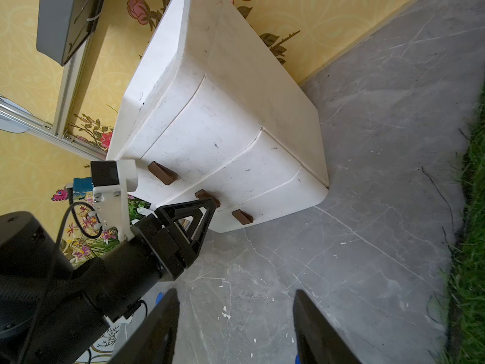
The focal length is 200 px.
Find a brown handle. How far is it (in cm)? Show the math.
Location: (162, 172)
Edges: (151, 163), (173, 181)
Span in pixels = sqrt((173 - 151)^2 + (181 - 163)^2) = 28 px
True span ≈ 3.5 cm
Depth = focal length * true span / span in pixels = 200 * 3.5 / 28 = 25.0 cm
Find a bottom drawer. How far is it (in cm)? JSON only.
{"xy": [303, 192], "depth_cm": 28.6}
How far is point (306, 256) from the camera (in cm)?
28.5
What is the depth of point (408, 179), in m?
0.238
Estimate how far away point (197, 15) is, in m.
0.203
